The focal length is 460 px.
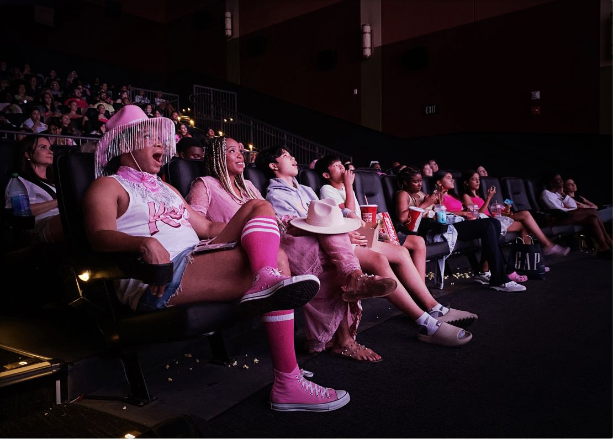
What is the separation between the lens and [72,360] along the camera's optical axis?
62.8 inches

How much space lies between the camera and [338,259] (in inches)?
72.4

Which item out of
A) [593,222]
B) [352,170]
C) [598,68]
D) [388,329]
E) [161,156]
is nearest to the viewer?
[161,156]

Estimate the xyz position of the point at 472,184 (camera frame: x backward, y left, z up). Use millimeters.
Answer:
(-4184, -1510, 316)

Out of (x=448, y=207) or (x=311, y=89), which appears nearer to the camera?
(x=448, y=207)

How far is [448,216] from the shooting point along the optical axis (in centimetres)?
319

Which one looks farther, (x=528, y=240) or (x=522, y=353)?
(x=528, y=240)

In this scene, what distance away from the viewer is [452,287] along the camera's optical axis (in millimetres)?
3338

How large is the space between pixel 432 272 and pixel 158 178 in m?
2.44

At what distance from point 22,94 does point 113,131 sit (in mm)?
7031

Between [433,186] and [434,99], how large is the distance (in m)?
4.45

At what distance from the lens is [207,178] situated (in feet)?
7.16

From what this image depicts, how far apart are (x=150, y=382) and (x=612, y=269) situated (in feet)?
12.1

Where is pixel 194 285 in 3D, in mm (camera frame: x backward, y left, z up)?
(-1505, 368, -215)

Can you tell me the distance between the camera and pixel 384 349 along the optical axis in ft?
6.70

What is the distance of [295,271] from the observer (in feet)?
6.32

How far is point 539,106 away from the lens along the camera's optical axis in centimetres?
679

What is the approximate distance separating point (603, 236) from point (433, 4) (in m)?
4.93

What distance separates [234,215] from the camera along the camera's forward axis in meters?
1.70

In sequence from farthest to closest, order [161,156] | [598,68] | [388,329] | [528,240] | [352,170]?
[598,68], [528,240], [352,170], [388,329], [161,156]

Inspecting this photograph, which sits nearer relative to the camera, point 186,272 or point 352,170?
point 186,272

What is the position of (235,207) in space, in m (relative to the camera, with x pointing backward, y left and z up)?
(-2.15, 0.33, 0.05)

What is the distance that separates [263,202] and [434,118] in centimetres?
699
